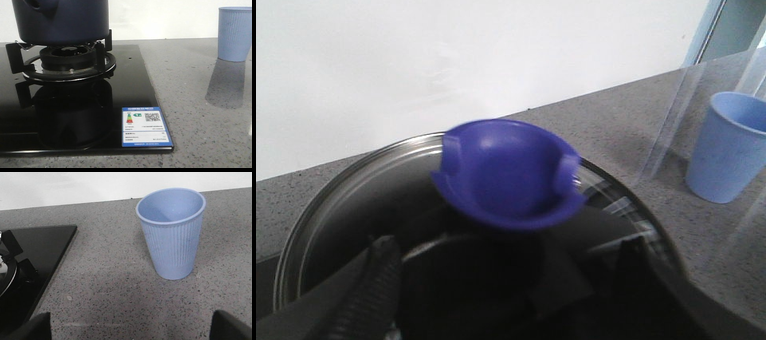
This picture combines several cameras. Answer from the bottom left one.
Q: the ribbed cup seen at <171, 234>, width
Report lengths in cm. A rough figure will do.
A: 7cm
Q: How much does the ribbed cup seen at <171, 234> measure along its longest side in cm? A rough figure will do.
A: 12cm
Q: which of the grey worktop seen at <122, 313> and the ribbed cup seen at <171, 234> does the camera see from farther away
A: the grey worktop
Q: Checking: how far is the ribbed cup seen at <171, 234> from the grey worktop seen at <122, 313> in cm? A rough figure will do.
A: 12cm
